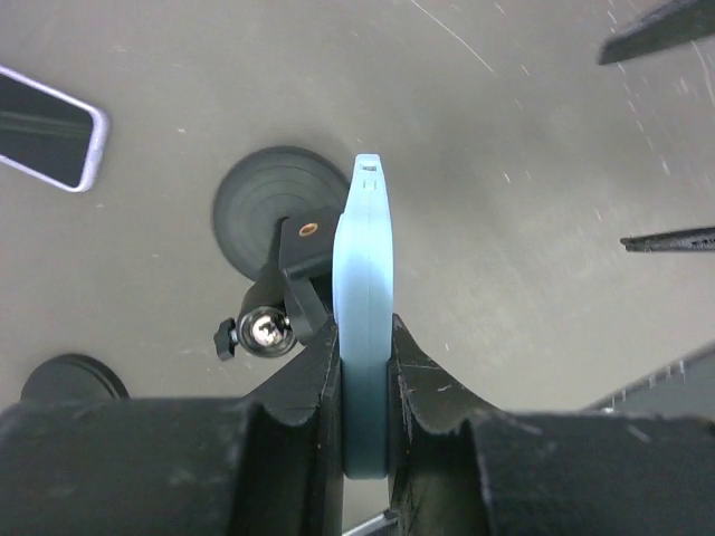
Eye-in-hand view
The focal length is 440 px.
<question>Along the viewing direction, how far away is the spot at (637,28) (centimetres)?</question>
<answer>13.6</answer>
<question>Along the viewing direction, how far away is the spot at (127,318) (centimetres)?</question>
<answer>40.2</answer>
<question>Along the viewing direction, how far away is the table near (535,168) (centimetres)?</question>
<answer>32.8</answer>
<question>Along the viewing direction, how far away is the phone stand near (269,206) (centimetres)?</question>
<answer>36.5</answer>
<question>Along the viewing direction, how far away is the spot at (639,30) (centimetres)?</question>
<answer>13.6</answer>
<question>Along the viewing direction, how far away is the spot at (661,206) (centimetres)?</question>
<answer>31.8</answer>
